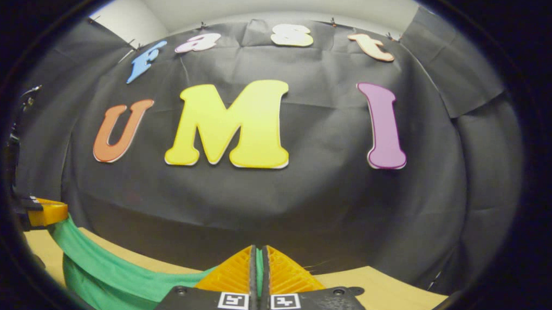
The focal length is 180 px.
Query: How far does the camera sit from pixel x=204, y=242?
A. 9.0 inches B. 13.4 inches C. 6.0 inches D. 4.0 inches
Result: B
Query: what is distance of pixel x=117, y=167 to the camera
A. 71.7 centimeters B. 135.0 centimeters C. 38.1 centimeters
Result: C
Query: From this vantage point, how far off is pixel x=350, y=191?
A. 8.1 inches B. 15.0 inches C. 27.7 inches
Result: B
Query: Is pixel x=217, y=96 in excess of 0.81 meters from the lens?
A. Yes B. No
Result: B
